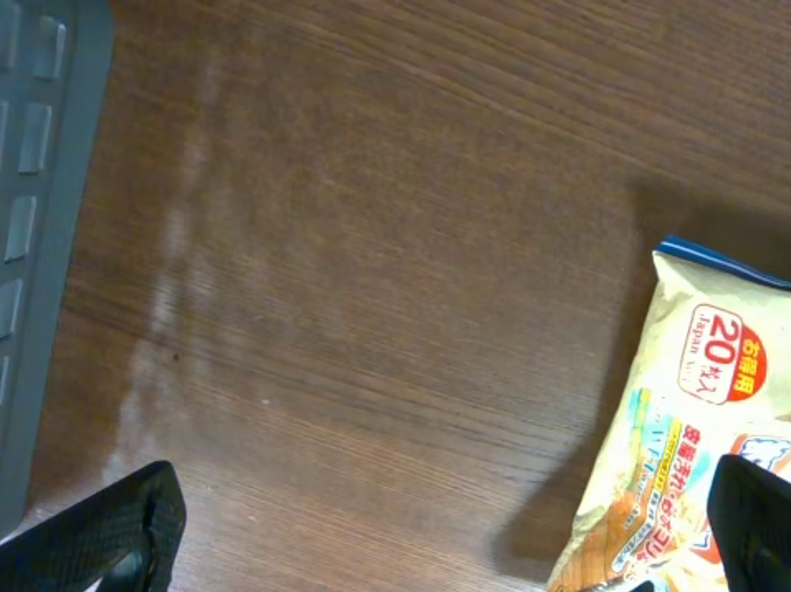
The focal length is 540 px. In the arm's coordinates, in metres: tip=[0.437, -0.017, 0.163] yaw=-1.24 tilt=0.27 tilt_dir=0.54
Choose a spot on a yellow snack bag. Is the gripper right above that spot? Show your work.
Yellow snack bag: at (785, 371)
Spot straight below the gripper: (468, 301)
Offset right in the image ≈ 0.129 m
Offset up in the image ≈ -0.017 m
Image right, in the arm's axes = (cos(yaw), sin(yaw)) = (cos(-1.24), sin(-1.24)) = (0.325, -0.946)
Image up, in the arm's axes = (-sin(yaw), cos(yaw)) = (0.946, 0.325)
Move = offset right × image right + offset up × image up = 0.129 × (0.325, -0.946) + (-0.017) × (0.946, 0.325) = (0.026, -0.128) m
Goal = tip + move = (0.437, -0.017) + (0.026, -0.128) = (0.463, -0.145) m
Length of the move = √(0.026² + (-0.128)²) = 0.131 m
Lined up (within 0.02 m)? 0.131 ≥ 0.02, so no
